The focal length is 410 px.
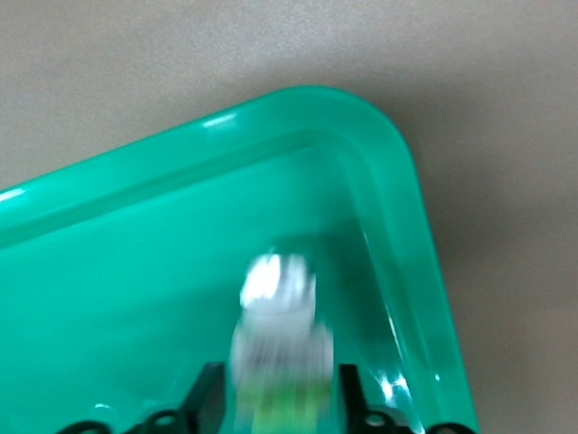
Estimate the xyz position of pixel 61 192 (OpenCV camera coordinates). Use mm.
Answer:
(-98, -10, 178)

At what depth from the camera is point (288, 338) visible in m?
0.166

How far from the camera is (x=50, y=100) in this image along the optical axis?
17.4 cm

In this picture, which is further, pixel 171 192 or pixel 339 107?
pixel 171 192

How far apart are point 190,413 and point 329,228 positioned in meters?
0.093

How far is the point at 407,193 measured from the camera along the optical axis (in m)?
0.166

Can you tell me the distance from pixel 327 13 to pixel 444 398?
187 millimetres

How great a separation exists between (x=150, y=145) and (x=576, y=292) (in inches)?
7.93

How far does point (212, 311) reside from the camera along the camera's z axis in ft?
0.665

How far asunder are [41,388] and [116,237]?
11.7cm

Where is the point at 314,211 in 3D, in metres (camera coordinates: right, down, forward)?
(0.011, -0.002, 0.178)

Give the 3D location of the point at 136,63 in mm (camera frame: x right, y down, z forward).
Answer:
(-61, -61, 165)

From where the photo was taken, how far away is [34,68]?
170 millimetres

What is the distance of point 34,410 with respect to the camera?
24.2 centimetres

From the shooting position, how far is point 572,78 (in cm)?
14.9

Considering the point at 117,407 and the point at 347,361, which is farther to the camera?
the point at 117,407

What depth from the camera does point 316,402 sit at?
0.499ft

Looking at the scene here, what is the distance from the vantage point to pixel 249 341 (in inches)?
6.59

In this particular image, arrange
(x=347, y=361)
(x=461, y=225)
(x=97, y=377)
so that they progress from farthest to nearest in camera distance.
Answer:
(x=97, y=377) > (x=347, y=361) > (x=461, y=225)

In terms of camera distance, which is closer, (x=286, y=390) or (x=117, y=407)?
(x=286, y=390)

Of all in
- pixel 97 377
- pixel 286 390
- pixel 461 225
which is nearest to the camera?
pixel 286 390

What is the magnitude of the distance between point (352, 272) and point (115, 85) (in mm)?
129

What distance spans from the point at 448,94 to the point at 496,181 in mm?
42
